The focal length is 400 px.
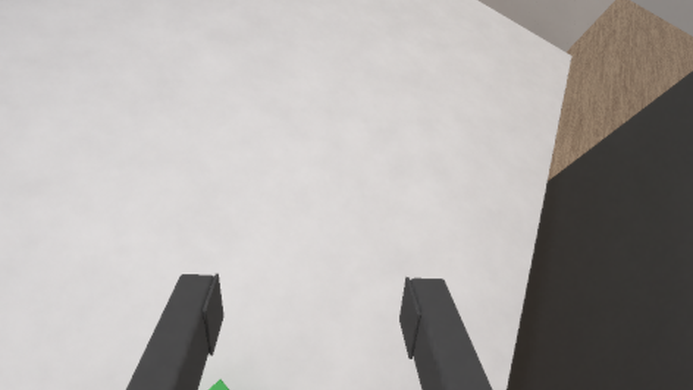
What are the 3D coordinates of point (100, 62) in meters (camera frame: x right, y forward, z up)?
(-0.352, 0.556, 0.189)

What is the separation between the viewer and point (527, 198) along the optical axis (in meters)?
0.714

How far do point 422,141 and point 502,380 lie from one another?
382 mm

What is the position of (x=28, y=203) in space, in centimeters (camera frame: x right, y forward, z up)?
(-35.0, 41.4, -0.9)

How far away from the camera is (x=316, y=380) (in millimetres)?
421

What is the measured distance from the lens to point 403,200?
61.2cm

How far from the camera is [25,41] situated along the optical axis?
0.531 m

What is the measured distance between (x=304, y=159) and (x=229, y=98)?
0.149 meters

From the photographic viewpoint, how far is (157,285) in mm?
416

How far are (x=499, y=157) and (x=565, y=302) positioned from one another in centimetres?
38.8

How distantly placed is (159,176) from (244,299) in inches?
7.56

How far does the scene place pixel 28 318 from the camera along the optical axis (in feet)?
1.164

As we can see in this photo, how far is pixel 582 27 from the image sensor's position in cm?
134.8

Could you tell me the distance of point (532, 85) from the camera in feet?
3.073

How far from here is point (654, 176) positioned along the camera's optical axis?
2.973ft

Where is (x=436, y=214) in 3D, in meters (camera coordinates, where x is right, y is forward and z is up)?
(0.134, 0.619, -0.031)
